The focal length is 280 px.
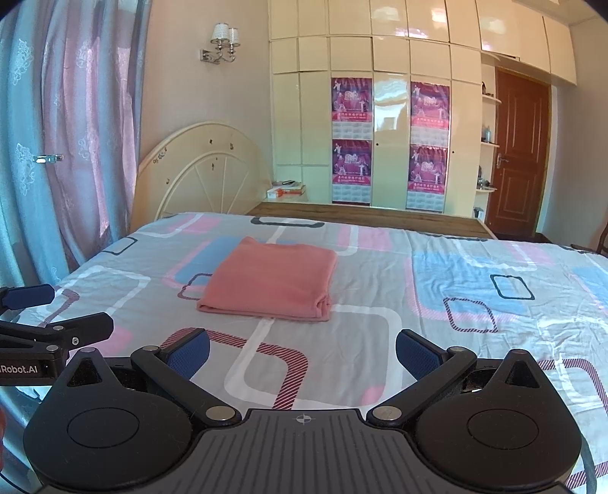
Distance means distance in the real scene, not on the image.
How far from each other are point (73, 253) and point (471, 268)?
1.180 m

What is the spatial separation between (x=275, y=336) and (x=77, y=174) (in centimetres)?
85.4

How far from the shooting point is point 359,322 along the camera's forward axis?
48.8cm

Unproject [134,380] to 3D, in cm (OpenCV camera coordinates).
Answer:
(-5.6, 3.8, 7.5)

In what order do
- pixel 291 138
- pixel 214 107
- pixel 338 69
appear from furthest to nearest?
pixel 291 138 → pixel 338 69 → pixel 214 107

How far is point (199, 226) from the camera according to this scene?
2.971ft

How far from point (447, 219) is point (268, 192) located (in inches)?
63.66

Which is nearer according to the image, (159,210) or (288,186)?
(159,210)

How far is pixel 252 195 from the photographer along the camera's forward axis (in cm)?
232.6

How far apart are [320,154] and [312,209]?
71.5 cm

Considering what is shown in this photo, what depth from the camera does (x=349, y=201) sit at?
2.792m

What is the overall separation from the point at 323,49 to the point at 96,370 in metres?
2.942

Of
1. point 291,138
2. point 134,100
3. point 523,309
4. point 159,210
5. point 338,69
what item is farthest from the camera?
point 291,138

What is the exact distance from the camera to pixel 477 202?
266.1 centimetres

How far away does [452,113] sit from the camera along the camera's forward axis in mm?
2138

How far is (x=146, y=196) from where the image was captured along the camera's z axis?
111.8cm

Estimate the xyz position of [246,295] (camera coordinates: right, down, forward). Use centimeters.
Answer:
(-11.3, 5.7, 53.3)

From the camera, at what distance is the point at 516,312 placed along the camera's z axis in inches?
18.45

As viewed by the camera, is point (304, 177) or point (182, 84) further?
point (304, 177)

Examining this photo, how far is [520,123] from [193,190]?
11.116ft

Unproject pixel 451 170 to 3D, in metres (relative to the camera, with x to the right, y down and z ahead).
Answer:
(1.438, -0.934, 2.400)

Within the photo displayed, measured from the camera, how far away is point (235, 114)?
189.5cm

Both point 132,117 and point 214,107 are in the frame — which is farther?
point 214,107
